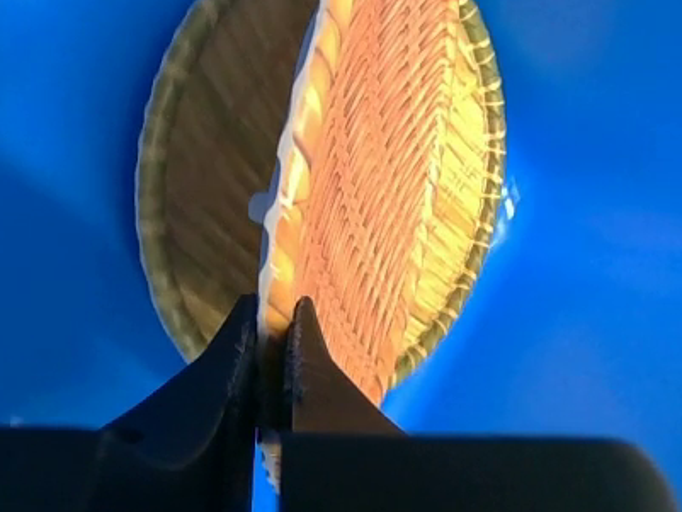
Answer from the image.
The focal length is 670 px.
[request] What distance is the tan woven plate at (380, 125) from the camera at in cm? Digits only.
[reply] 19.2
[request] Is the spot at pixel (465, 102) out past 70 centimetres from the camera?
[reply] No
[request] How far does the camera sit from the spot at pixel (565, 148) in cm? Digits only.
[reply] 31.6
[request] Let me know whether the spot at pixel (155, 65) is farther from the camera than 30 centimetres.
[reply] No
